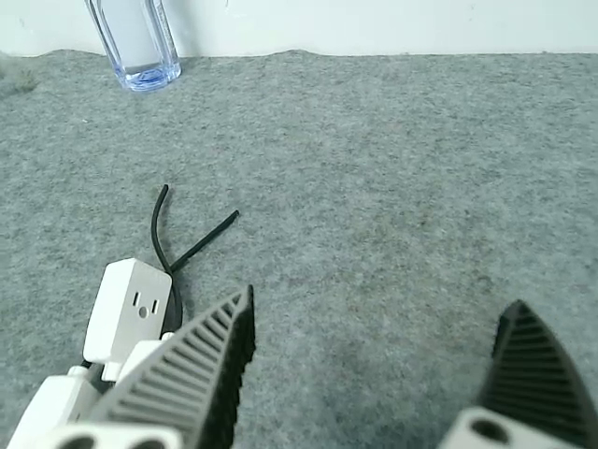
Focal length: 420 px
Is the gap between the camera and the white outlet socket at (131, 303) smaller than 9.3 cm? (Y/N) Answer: N
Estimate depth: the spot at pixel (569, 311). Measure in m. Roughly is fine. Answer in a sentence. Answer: The spot at pixel (569, 311) has a depth from the camera of 0.22 m.
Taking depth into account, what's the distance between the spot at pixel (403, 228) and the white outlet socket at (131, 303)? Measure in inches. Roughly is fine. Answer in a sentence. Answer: The 3D distance between the spot at pixel (403, 228) and the white outlet socket at (131, 303) comes to 6 in.
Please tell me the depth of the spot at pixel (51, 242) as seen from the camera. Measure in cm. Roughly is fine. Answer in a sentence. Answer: The camera is separated from the spot at pixel (51, 242) by 28 cm.
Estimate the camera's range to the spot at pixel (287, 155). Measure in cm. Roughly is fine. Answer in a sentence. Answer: Seen from the camera, the spot at pixel (287, 155) lies at a depth of 32 cm.
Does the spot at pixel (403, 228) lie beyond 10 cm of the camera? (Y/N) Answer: Y
